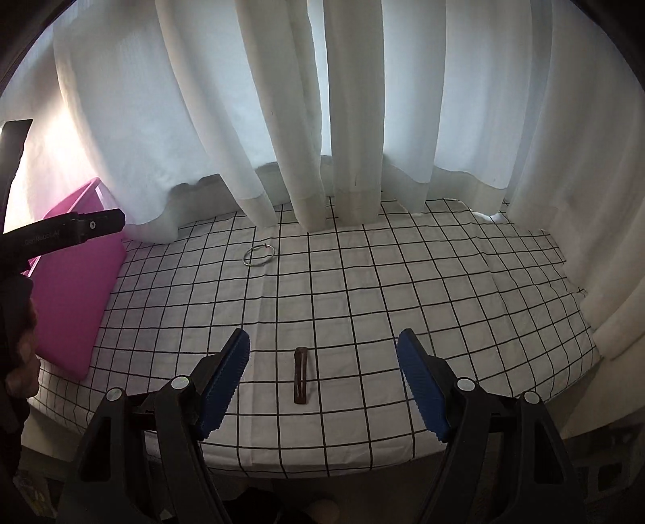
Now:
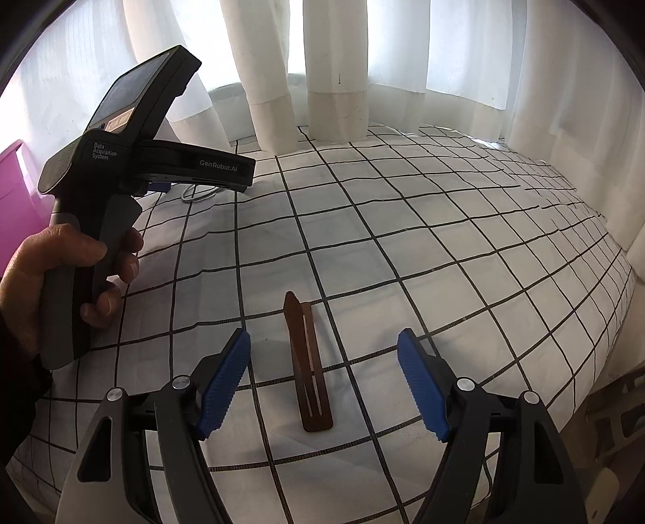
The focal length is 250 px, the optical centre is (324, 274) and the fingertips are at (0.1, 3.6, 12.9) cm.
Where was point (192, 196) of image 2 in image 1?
[250, 260]
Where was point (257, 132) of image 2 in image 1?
[296, 215]
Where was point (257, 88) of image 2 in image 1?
[295, 189]
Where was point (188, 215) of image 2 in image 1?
[248, 278]
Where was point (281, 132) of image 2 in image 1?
[312, 218]
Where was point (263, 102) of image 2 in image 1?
[299, 199]
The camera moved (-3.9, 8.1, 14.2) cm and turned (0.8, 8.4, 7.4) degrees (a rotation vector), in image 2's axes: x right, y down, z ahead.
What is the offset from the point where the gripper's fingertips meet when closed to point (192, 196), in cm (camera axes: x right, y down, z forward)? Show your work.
In image 1: (250, 260)
Lens distortion: too large to triangulate
Estimated depth ≈ 21.6 cm
Right of the camera ≈ -13.2 cm
Down from the camera ≈ -7.8 cm
From the fingertips = (right, down, depth) - fingertips = (-13.2, -7.8, 21.6) - (0.1, 3.6, 12.9) = (-13.3, -11.4, 8.7) cm
If I closed now, would that point be between the fingertips? no
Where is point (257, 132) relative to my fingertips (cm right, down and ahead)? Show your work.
In image 1: (296, 215)
Lens distortion: too large to triangulate
Estimated depth ≈ 24.4 cm
Right of the camera ≈ -7.7 cm
Down from the camera ≈ -16.1 cm
From the fingertips = (right, down, depth) - fingertips = (-7.7, -16.1, 24.4) - (0.1, 3.6, 12.9) = (-7.8, -19.7, 11.5) cm
If I closed now, would that point be between the fingertips? no
